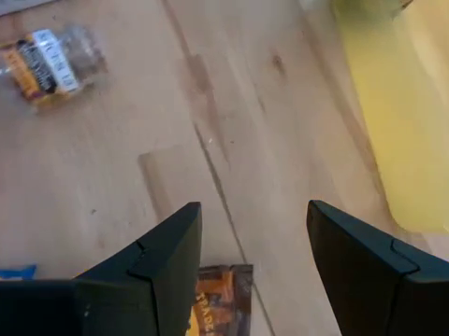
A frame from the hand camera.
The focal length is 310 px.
**Question:** To bring the small jar seen at x=48, y=58 to the middle of the view, should the viewport pan right or left?
**Answer:** left

**Question:** To place a cup beside the small brown packet seen at x=217, y=301 on the side away from the small jar seen at x=48, y=58, should it go left or right of the small brown packet seen at x=217, y=301 in the image?
**Answer:** right

**Question:** In a y-up frame laid over the photo, is the y component of the offset vector from the small jar seen at x=48, y=58 toward the small brown packet seen at x=217, y=301 negative or positive?
**Answer:** negative

